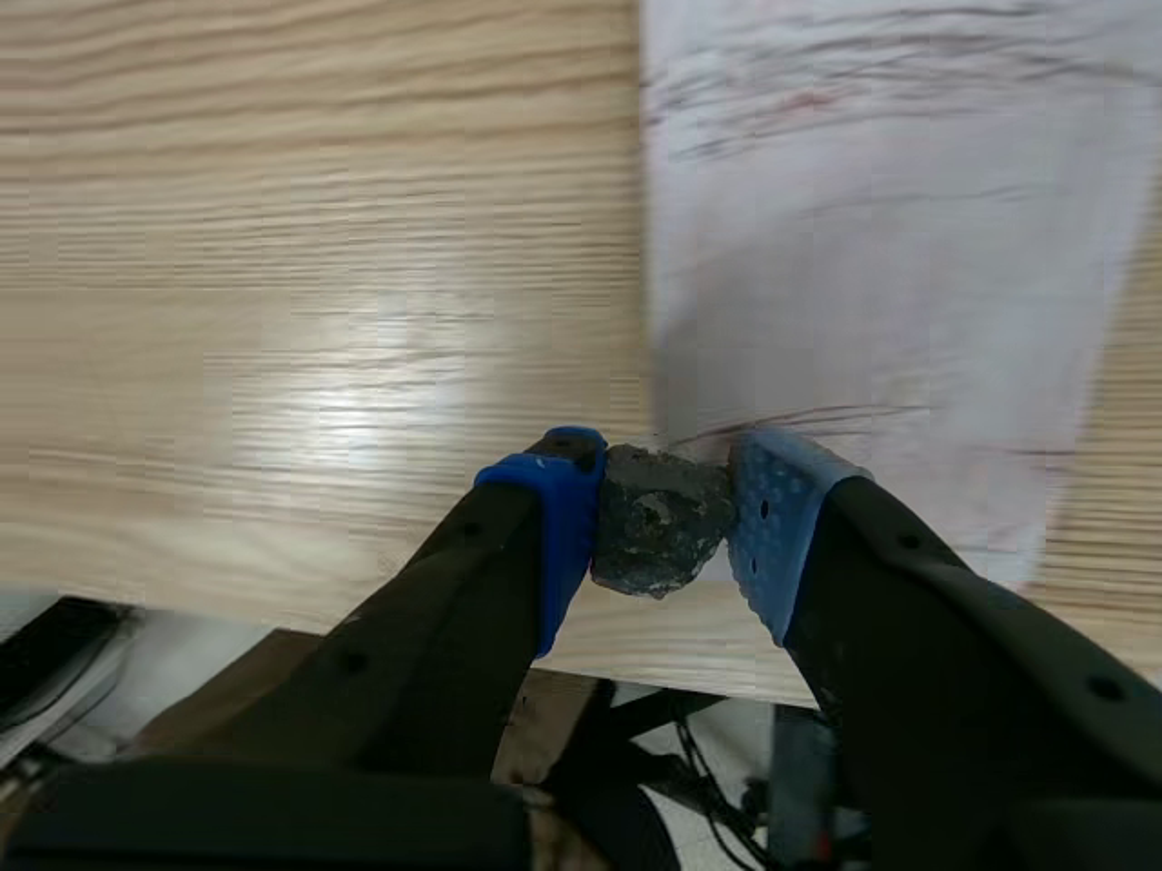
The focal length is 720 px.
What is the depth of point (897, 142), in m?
0.089
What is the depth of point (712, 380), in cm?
11.2
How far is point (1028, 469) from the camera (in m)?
0.106
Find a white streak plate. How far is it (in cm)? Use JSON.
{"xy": [870, 234], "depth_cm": 9.5}
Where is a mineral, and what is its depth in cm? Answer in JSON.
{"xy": [658, 519], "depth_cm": 12.7}
